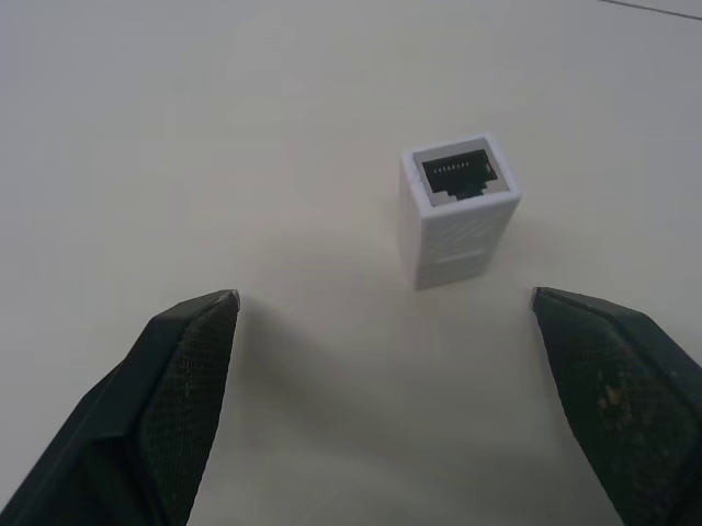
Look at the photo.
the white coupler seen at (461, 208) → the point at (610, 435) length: 5 cm.
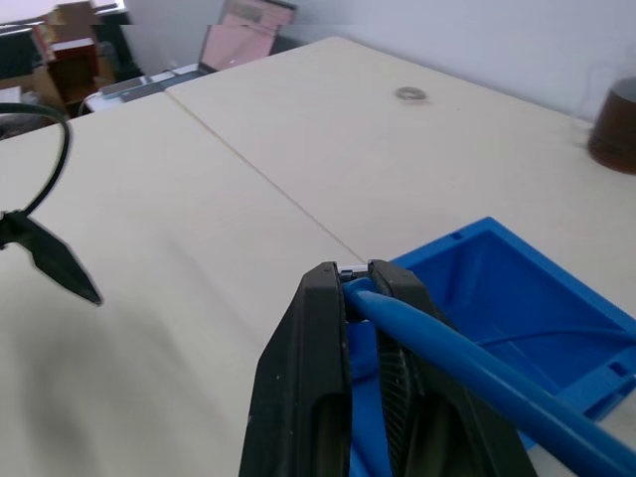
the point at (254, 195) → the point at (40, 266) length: 23 cm.
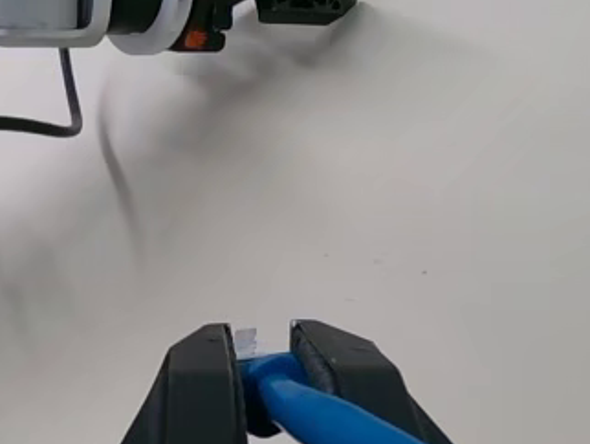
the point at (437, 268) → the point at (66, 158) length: 22 cm.
